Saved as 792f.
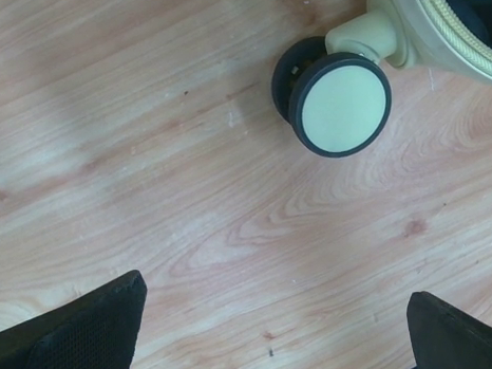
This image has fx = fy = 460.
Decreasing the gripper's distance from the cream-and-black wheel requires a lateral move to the right.
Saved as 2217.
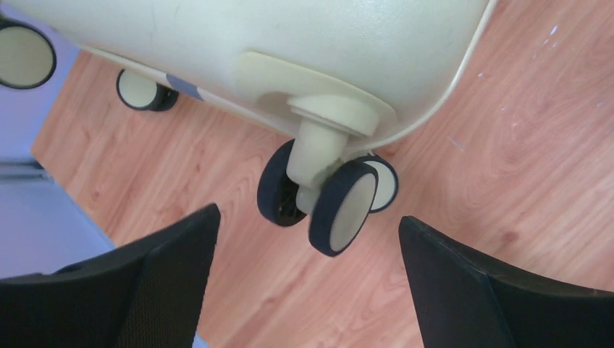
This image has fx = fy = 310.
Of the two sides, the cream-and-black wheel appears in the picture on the left.
